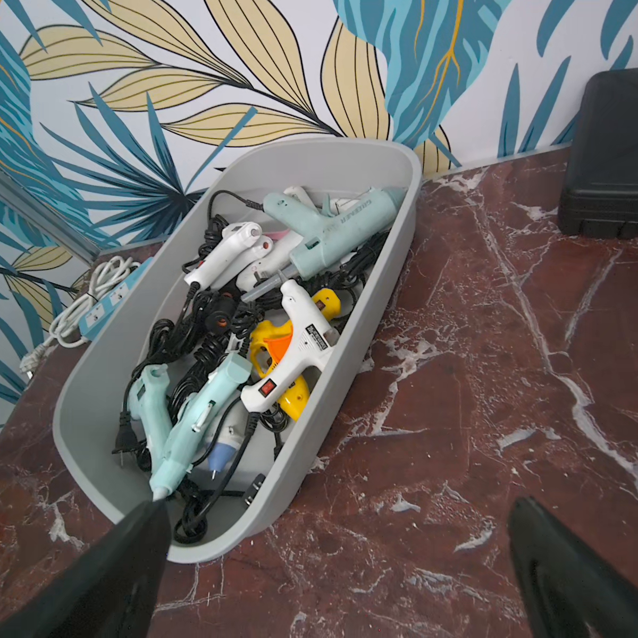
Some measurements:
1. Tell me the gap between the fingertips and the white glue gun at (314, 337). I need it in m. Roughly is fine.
Estimated at 0.27 meters.
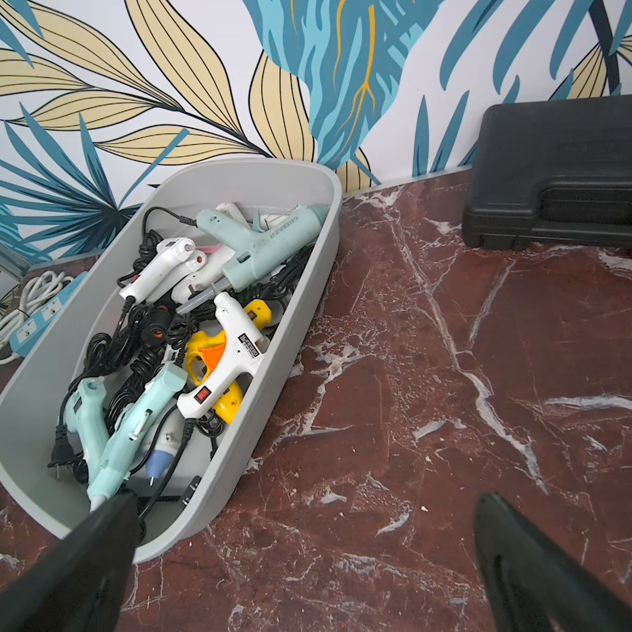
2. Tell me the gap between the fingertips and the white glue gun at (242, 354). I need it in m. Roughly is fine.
Estimated at 0.29 meters.
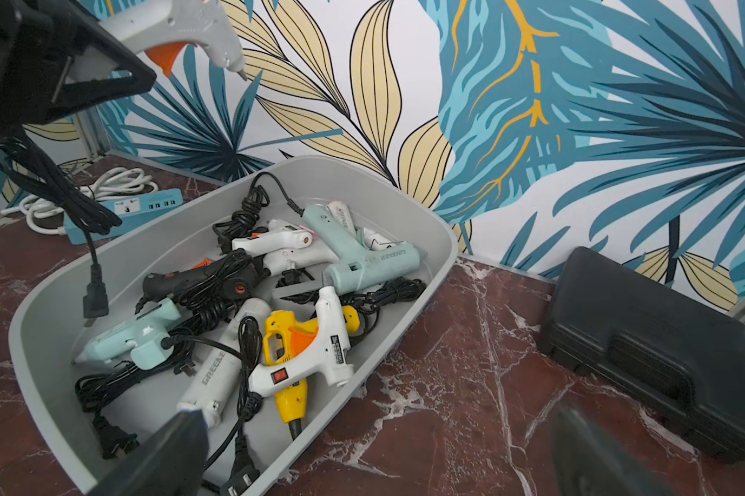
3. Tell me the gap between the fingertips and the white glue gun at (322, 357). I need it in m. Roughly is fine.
Estimated at 0.31 meters.
